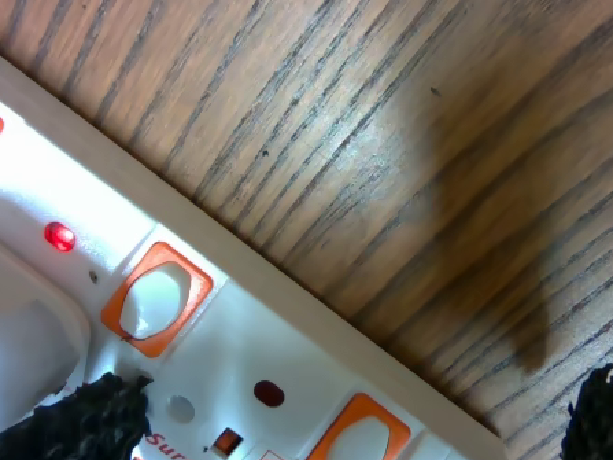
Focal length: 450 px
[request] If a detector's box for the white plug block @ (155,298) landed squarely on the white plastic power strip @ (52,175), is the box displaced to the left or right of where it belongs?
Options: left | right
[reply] left
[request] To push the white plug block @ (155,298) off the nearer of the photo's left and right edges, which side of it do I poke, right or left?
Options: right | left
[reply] right
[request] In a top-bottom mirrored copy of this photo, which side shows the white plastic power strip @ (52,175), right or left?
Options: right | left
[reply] left
